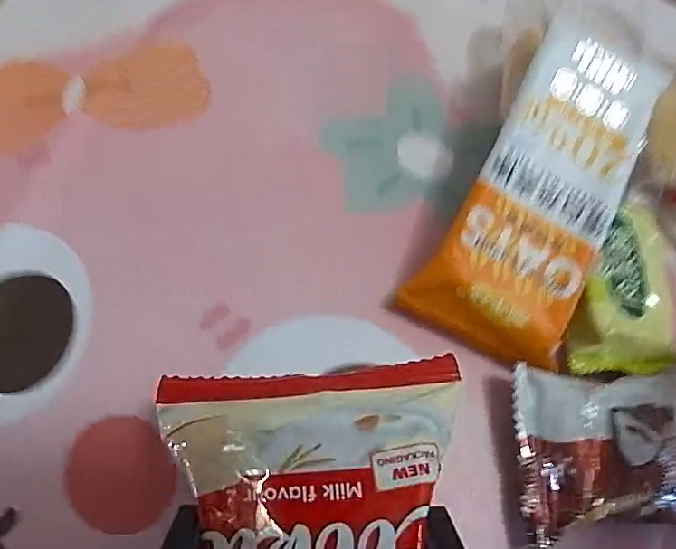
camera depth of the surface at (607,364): 0.166 metres
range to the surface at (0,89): 0.208 metres
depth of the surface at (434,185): 0.201 metres
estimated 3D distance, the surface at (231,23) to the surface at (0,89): 0.107 metres
